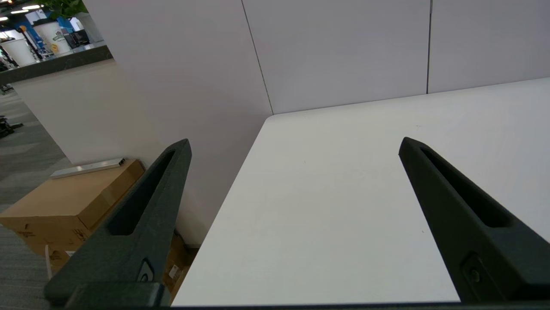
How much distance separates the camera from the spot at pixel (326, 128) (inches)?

roughly 25.8 inches

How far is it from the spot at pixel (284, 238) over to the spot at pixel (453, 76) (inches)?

roughly 22.2 inches

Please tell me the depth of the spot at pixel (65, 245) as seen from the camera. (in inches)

roughly 39.1 inches

